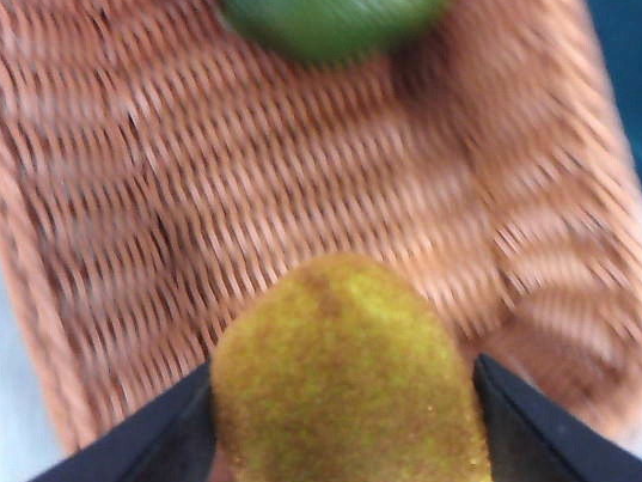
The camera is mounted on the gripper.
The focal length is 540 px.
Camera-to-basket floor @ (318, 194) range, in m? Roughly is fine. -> 0.22 meters
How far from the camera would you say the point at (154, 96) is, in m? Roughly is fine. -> 0.23 meters
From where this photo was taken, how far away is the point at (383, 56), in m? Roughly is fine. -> 0.22 meters
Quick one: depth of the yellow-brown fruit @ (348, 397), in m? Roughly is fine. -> 0.10 meters
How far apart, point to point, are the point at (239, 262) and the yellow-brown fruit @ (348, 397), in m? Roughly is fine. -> 0.13 meters
